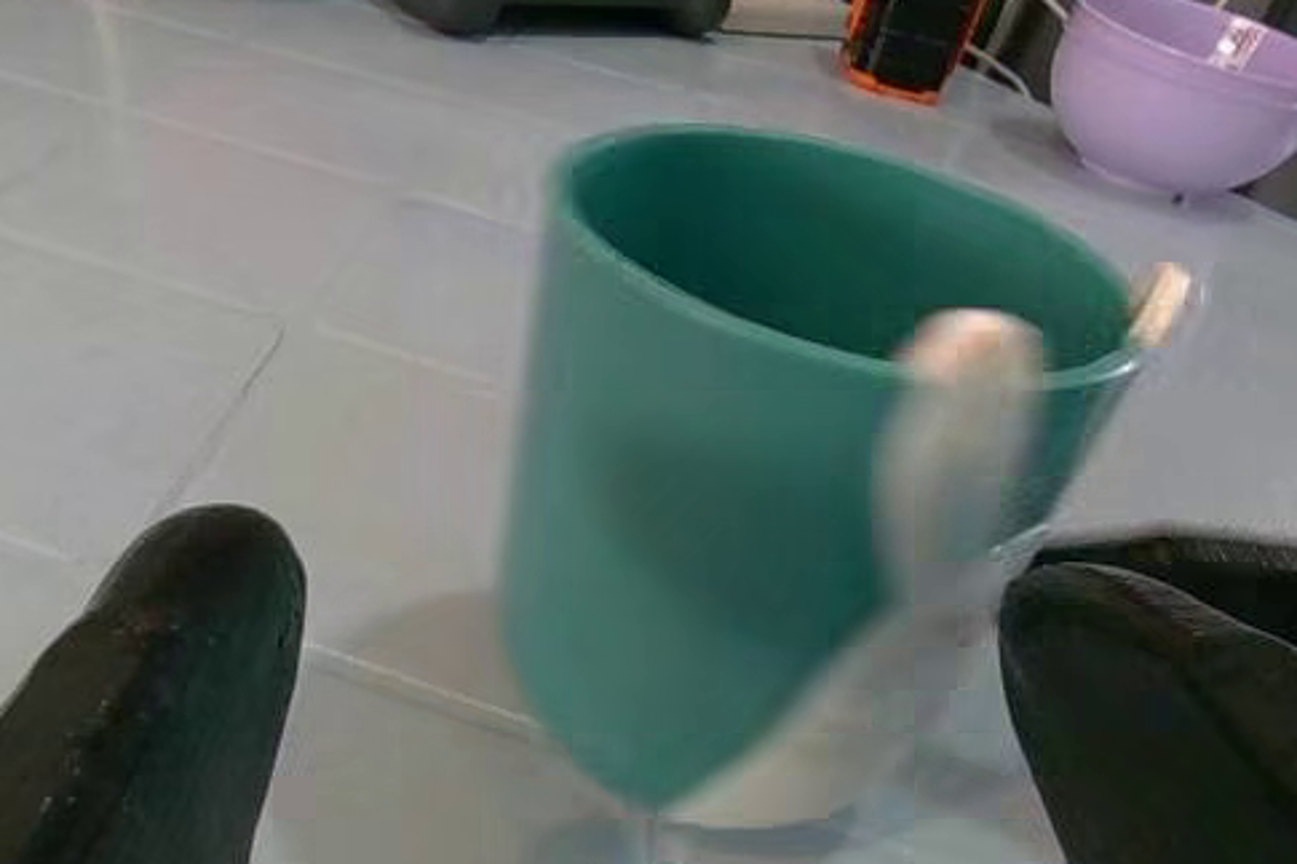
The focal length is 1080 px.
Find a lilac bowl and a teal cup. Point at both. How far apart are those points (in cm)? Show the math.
Lilac bowl: at (1164, 116), depth ≈ 54.5 cm
Teal cup: at (688, 547), depth ≈ 13.9 cm
Offset in the image plane ≈ 35.4 cm
Depth offset = 54.5 - 13.9 = 40.6 cm
Total distance = sqrt(offset in the image plane^2 + depth offset^2) = sqrt(35.4^2 + 40.6^2) = 53.9 cm
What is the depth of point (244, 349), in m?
0.279
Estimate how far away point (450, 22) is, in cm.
53.8
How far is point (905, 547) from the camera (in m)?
0.131
